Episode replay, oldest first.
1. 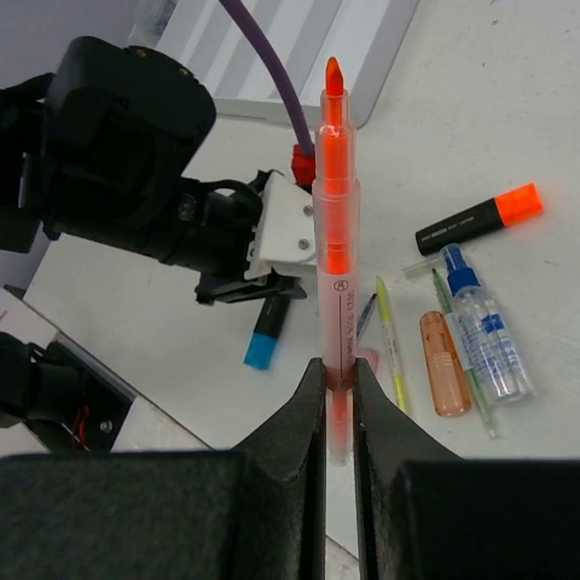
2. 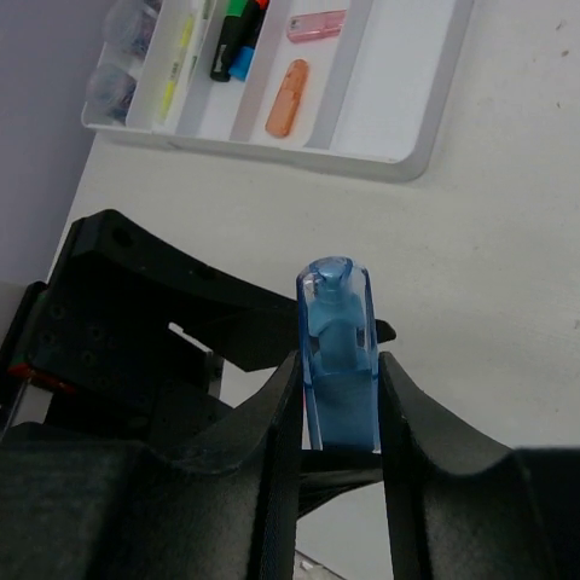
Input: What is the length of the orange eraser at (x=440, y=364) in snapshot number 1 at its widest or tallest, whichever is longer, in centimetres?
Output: 8.4 cm
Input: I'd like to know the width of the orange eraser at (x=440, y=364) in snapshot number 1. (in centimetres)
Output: 2.5 cm
